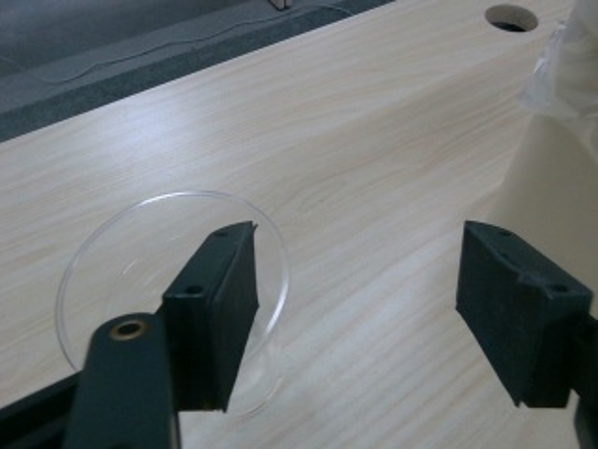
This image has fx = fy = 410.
Q: The point at <352, 176>: more than 50 cm from the lens or not?
1: No
2: Yes
A: 1
Q: The point at <473, 350>: more than 44 cm from the lens or not?
1: Yes
2: No
A: 2
Q: The point at <28, 304>: more than 10 cm from the lens or not?
1: Yes
2: No
A: 1
Q: The point at <129, 86>: more than 60 cm from the lens or not?
1: Yes
2: No
A: 1
Q: The point at <51, 307>: more than 11 cm from the lens or not?
1: Yes
2: No
A: 1
Q: The point at <298, 266>: more than 60 cm from the lens or not?
1: Yes
2: No
A: 2
Q: Need depth of the point at <481, 275> from the camera.
1: 9.0 cm
2: 16.2 cm
A: 1
